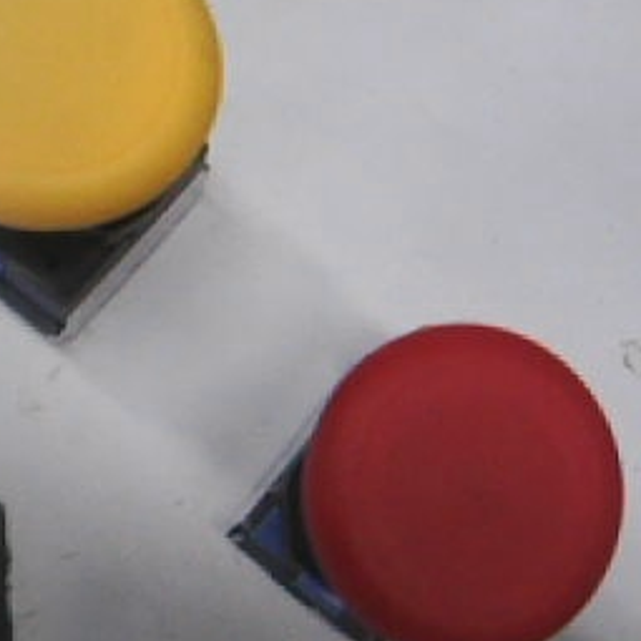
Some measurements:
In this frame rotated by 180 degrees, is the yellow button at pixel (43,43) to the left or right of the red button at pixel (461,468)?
Right

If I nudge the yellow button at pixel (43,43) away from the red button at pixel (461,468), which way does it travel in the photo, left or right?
Left

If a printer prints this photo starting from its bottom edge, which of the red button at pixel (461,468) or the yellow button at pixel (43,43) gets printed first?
The red button

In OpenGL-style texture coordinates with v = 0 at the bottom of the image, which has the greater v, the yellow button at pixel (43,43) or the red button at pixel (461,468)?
The yellow button

